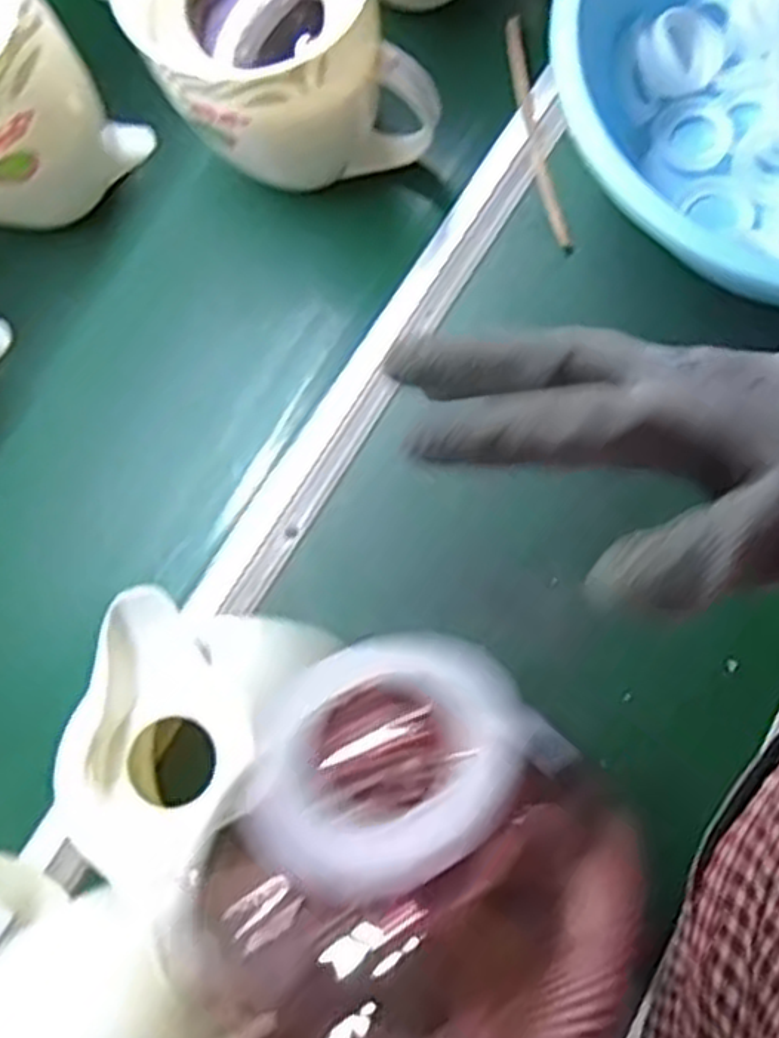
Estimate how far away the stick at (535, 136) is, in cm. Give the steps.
Edges: (507, 19), (562, 251)
Real size ≈ 18.2 cm
Size in the image = √((562 - 507)² + (251 - 19)²) = 238 px
Focal length ≈ 960 px
Distance from the camera = focal length × real size / size in the image = 960 × 18.2 / 238 = 73.4 cm
